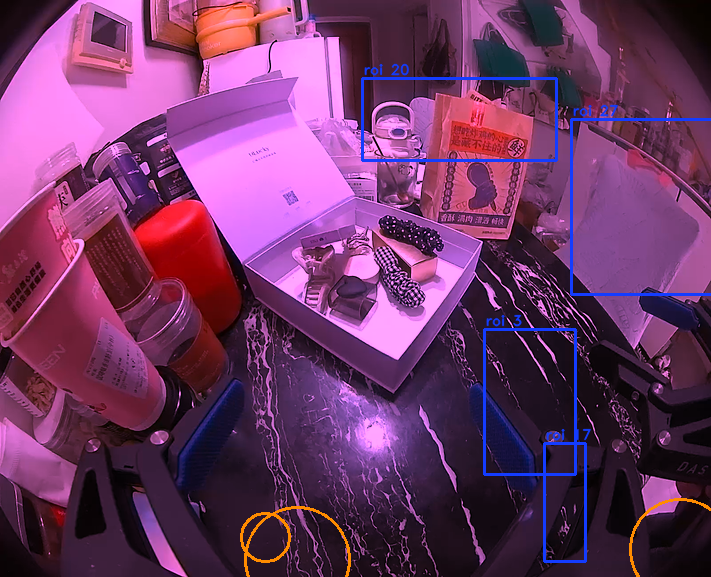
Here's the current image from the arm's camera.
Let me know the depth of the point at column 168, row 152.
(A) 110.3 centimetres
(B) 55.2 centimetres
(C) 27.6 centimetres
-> C
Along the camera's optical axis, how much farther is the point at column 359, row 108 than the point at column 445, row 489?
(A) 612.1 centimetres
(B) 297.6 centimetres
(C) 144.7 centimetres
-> B
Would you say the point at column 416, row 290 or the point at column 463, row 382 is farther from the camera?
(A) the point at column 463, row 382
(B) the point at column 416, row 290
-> B
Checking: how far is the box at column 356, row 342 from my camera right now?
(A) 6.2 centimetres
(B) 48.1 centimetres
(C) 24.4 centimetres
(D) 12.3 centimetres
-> C
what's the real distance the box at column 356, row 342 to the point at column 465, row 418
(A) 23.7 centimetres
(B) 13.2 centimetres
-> B
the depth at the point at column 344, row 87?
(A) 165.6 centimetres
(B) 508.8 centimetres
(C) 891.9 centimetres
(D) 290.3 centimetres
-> D
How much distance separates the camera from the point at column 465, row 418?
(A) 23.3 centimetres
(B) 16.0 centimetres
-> A
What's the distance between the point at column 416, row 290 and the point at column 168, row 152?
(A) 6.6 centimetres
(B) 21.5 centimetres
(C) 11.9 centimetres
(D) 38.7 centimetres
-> D
